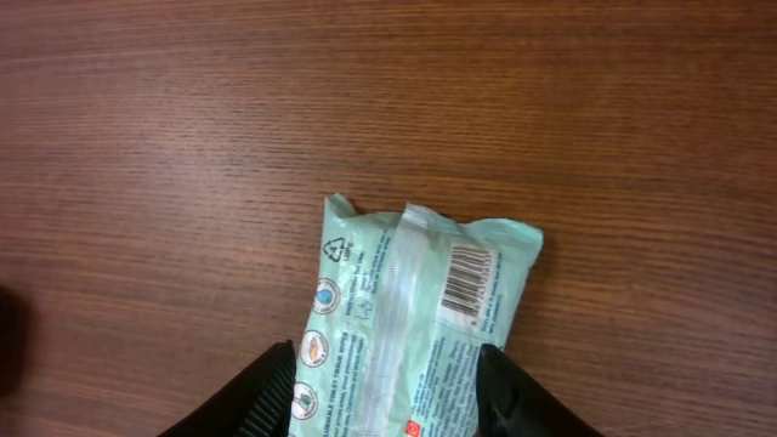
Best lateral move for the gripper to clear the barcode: left.
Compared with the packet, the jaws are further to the left in the image.
